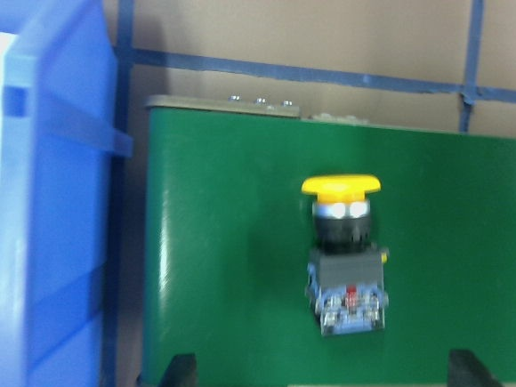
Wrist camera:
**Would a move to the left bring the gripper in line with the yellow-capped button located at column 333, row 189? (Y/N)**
N

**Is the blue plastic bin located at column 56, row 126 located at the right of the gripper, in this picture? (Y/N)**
N

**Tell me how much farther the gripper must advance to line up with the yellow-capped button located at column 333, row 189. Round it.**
6 cm

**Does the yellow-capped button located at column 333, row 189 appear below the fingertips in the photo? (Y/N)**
N

